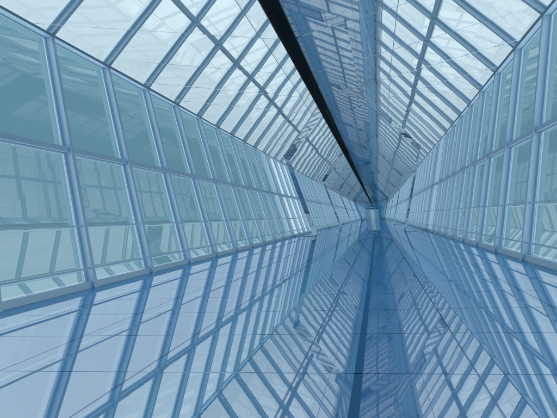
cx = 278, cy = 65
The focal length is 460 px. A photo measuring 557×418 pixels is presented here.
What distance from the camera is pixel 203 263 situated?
10791mm

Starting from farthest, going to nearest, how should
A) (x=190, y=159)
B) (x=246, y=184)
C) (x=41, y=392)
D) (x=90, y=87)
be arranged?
1. (x=90, y=87)
2. (x=246, y=184)
3. (x=190, y=159)
4. (x=41, y=392)

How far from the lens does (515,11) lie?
28.1ft

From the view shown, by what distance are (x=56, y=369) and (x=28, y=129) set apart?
154 ft

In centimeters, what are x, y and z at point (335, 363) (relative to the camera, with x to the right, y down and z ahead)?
(35, 185, 286)

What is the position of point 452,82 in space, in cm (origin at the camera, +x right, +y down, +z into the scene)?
(479, 47, 1270)

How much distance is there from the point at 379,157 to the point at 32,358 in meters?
23.2

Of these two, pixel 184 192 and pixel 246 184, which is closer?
pixel 246 184

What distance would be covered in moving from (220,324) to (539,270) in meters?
4.95

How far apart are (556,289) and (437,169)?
64.0 ft

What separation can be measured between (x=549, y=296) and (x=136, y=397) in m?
4.15

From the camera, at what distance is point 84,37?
8746 millimetres

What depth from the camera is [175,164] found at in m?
33.6

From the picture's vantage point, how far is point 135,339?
12.3 ft

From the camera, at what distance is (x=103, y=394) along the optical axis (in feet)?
8.29

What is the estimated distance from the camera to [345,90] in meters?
10.8

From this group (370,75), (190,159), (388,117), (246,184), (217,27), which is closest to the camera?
(217,27)

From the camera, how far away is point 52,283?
37.3 m

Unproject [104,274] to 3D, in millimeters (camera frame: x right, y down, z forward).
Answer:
(-13035, 15631, 34435)

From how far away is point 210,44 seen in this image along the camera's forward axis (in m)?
8.01

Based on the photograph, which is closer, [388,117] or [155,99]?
[388,117]

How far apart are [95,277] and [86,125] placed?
37029 mm

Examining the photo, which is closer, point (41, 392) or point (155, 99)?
point (41, 392)
